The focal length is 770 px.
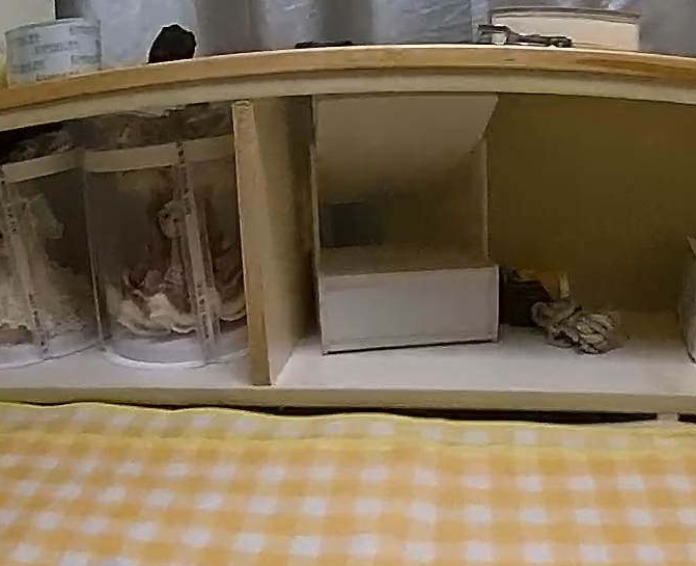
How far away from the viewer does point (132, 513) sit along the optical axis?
538 mm

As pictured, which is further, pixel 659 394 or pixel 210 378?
pixel 210 378

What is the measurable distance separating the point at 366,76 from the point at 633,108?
1.182 ft

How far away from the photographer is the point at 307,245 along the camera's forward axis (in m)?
0.78

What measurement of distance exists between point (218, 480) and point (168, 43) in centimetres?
42.3

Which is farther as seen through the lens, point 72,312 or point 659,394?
point 72,312

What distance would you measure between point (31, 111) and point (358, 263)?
13.58 inches

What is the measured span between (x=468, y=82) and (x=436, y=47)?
3.7cm

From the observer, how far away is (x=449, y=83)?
58.6 centimetres

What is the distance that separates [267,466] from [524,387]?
236mm

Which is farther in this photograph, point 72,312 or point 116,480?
point 72,312

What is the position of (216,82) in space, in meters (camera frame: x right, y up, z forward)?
(-0.105, 0.166, 0.608)

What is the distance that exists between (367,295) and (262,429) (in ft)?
0.56

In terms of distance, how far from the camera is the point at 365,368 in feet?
2.34

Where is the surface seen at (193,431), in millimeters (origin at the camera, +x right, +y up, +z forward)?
(-133, -125, 643)

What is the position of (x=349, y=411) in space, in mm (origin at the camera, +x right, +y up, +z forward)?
(1, -114, 682)

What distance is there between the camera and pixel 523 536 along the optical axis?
1.630ft

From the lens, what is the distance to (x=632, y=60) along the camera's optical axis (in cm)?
55.4

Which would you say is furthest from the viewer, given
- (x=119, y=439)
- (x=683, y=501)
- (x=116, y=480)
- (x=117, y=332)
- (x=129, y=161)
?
(x=117, y=332)

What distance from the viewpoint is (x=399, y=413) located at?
2.207ft

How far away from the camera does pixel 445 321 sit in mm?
746

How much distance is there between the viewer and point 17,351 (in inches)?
30.86

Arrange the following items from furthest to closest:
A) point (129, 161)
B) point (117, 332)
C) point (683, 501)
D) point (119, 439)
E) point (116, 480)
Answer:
1. point (117, 332)
2. point (129, 161)
3. point (119, 439)
4. point (116, 480)
5. point (683, 501)
